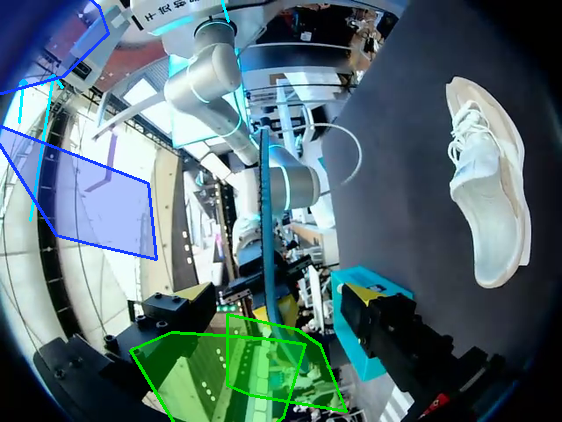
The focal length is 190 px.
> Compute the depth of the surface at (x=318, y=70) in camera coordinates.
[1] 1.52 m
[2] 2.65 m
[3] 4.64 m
1
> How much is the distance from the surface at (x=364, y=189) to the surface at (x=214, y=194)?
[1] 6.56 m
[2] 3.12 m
1
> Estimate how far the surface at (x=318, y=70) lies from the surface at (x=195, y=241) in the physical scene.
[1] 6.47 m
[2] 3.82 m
1
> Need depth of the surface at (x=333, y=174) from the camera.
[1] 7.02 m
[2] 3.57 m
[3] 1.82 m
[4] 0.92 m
4
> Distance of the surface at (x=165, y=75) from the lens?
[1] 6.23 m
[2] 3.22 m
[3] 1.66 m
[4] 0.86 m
3
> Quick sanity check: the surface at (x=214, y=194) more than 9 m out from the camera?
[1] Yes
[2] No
2
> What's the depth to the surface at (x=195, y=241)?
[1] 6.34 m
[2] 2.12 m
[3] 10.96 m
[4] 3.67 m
1
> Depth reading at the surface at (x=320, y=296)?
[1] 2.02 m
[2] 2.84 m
1
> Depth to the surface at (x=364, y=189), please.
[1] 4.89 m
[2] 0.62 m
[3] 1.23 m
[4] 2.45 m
2
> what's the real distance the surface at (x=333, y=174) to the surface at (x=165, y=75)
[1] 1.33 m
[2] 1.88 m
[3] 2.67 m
3
